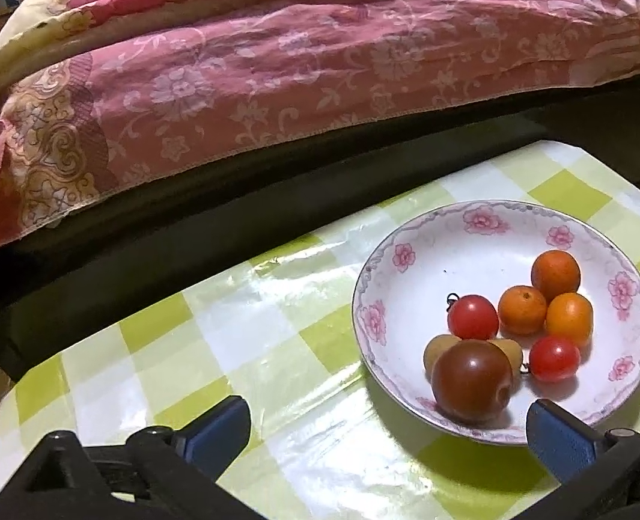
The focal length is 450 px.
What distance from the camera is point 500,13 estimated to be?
12.64 inches

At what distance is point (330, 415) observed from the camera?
9.60 inches

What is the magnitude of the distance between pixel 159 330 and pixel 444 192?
0.815 feet

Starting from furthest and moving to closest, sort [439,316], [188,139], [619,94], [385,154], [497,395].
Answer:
1. [619,94]
2. [385,154]
3. [188,139]
4. [439,316]
5. [497,395]

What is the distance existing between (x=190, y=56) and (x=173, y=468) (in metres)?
0.289

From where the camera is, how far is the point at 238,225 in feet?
1.109

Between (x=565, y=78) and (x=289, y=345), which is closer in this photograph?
(x=289, y=345)

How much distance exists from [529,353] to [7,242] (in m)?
0.374

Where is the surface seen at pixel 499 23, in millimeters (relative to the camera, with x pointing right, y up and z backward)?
(145, 208, -324)

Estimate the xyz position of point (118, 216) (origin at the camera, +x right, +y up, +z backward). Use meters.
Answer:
(-0.156, 0.036, -0.321)

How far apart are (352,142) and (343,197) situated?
0.045m

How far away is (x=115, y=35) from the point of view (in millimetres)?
289

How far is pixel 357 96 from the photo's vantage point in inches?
12.82

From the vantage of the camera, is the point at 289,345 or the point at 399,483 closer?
the point at 399,483

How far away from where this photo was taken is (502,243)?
0.298m

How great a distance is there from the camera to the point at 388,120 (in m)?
0.349

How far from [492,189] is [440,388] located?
0.710ft

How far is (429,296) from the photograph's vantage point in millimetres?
283

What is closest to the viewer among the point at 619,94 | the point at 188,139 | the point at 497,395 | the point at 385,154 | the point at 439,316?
the point at 497,395

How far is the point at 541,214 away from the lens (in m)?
0.286

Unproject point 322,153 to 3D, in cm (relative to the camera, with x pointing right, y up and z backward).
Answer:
(0.1, 8.3, -34.3)

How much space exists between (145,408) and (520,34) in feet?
1.369

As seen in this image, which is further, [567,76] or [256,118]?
[567,76]
